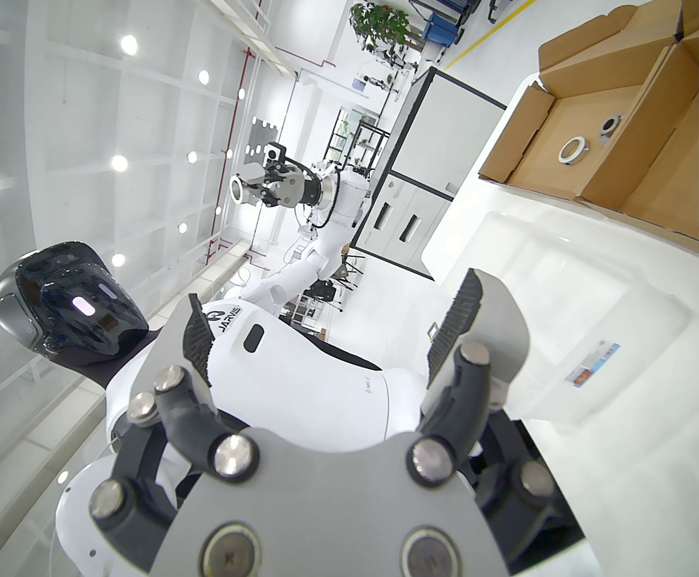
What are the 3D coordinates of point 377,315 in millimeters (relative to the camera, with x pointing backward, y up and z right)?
(-3553, -474, 566)

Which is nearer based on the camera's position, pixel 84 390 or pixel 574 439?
pixel 574 439

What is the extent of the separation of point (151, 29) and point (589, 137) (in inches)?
197.89

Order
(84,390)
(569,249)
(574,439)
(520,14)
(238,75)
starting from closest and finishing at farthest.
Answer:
(574,439) < (569,249) < (520,14) < (84,390) < (238,75)

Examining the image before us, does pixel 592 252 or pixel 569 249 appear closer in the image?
pixel 592 252

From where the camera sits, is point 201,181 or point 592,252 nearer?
point 592,252

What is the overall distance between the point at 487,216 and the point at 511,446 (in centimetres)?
46.6

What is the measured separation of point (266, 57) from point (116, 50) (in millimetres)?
3450

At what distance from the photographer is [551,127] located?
0.504 meters

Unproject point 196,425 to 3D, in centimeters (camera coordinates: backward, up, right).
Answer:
(-6.9, -3.8, -3.6)

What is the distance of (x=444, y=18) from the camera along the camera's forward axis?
3.815 meters

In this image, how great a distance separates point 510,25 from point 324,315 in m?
4.975

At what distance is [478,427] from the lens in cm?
6.2

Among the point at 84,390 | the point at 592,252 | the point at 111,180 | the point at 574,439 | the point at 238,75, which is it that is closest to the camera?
the point at 574,439

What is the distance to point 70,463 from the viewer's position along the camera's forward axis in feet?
11.248

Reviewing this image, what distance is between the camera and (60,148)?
9.180ft

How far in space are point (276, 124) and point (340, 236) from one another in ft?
21.676

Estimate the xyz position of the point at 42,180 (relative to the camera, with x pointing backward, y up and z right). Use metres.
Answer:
(-2.739, 1.123, -3.241)

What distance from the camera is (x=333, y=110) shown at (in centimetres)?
583.6

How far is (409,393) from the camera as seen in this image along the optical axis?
47.5 cm

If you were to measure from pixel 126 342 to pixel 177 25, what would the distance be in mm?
5224

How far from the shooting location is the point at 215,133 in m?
5.391

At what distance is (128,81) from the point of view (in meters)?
3.243
